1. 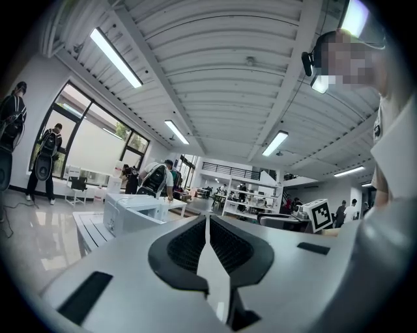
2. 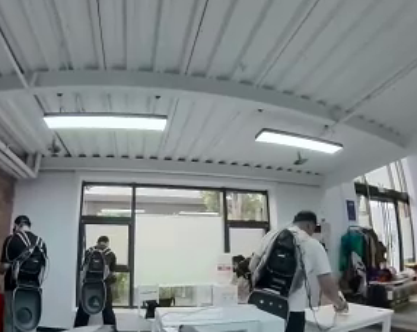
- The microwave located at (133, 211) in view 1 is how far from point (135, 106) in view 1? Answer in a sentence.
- I'd say 10.3 feet.
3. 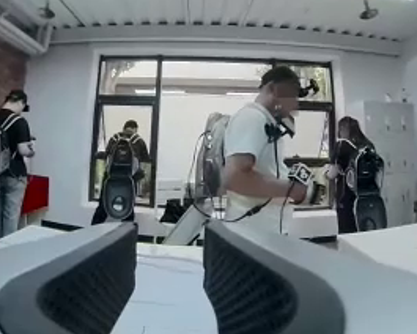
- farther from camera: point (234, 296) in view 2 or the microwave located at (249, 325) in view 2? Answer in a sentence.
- That's point (234, 296) in view 2.
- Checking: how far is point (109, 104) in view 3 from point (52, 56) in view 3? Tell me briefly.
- Straight line: 4.0 feet.
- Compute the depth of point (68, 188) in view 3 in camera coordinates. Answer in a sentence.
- The depth is 10.1 feet.
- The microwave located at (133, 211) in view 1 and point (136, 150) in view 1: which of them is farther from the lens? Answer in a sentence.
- The farther one is point (136, 150) in view 1.
